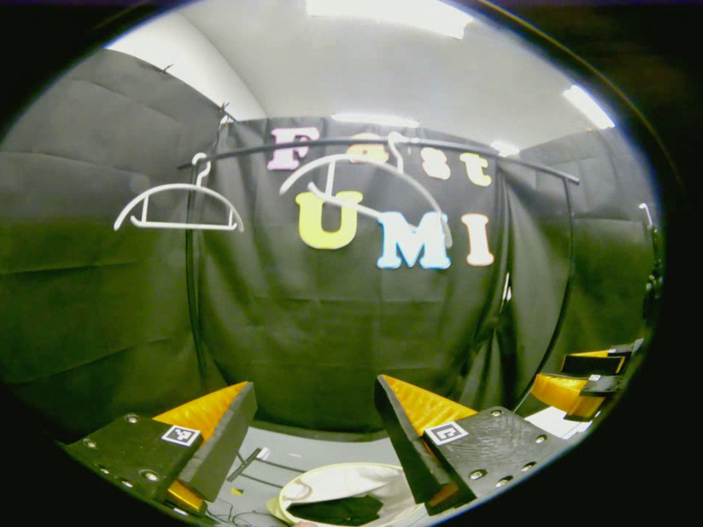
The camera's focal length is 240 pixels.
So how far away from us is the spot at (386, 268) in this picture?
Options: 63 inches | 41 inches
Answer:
41 inches
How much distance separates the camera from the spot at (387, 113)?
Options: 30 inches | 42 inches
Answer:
42 inches
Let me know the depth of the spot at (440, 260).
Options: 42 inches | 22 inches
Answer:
42 inches
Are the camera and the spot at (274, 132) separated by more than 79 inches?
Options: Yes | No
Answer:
No
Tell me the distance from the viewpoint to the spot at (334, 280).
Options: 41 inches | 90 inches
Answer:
41 inches
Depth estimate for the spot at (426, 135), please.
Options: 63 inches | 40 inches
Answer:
40 inches
